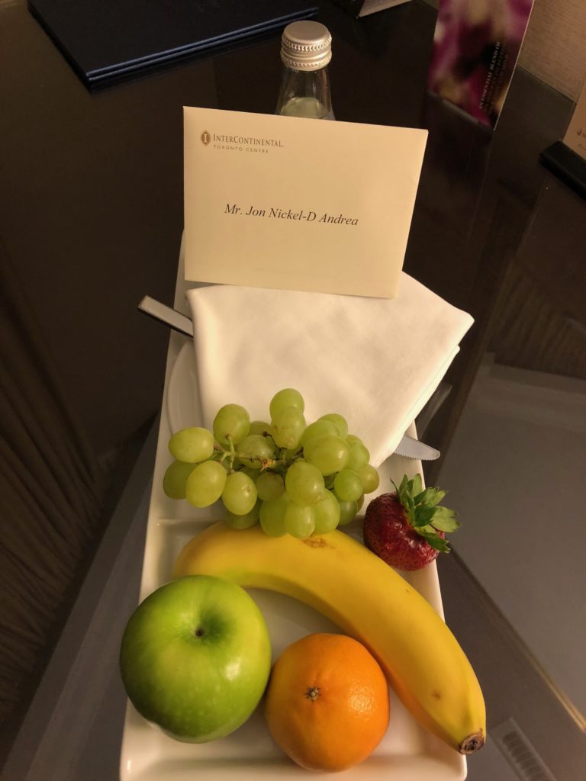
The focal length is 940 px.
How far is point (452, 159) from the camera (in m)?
0.741
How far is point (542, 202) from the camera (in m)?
0.710
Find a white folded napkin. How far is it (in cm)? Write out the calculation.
Position in the image: (325, 355)
Opposite edges: (194, 343), (449, 361)
Size in pixels = √((449 - 194)² + (361 - 343)²) = 256 px
Real size ≈ 15.9 cm
Distance from the camera = focal length × real size / size in pixels = 940 × 15.9 / 256 = 58.4 cm
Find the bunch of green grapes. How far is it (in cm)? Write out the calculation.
Position in the image: (274, 467)
Opposite edges: (175, 460), (378, 477)
Size in pixels = √((378 - 175)² + (477 - 460)²) = 204 px
Real size ≈ 10.9 cm
Distance from the camera = focal length × real size / size in pixels = 940 × 10.9 / 204 = 50.2 cm
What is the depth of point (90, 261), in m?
0.689
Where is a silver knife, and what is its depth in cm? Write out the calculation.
Position in the image: (188, 330)
Opposite edges: (140, 300), (433, 459)
Size in pixels = √((433 - 140)² + (459 - 300)²) = 333 px
Real size ≈ 21.5 cm
Distance from the camera = focal length × real size / size in pixels = 940 × 21.5 / 333 = 60.7 cm
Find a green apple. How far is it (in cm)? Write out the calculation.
Position in the image: (196, 657)
Opposite edges: (187, 740), (205, 575)
Size in pixels = √((205 - 187)² + (740 - 575)²) = 166 px
Real size ≈ 8.1 cm
Distance from the camera = focal length × real size / size in pixels = 940 × 8.1 / 166 = 45.9 cm
